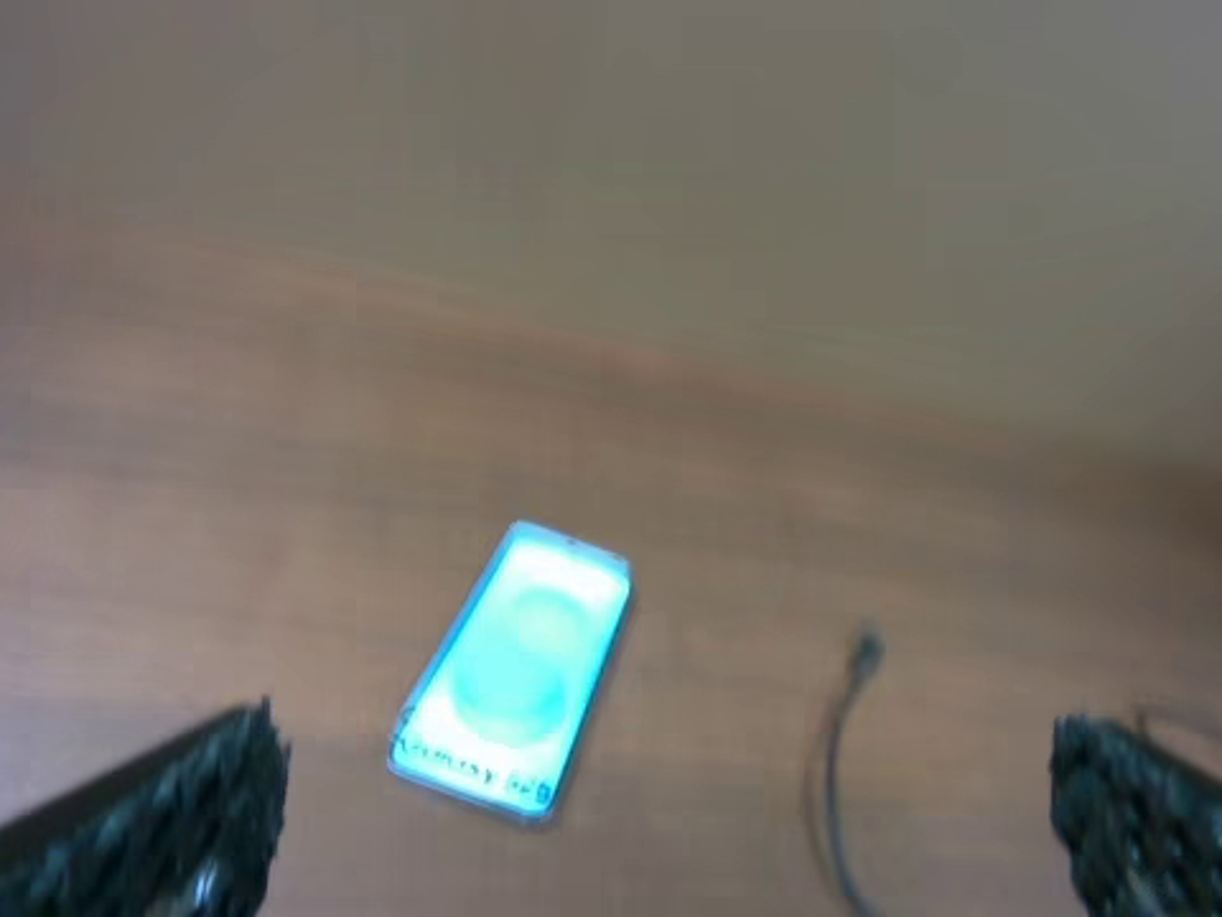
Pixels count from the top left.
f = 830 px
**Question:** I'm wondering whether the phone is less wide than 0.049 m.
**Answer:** No

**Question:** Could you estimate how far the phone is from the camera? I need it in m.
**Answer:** About 0.365 m

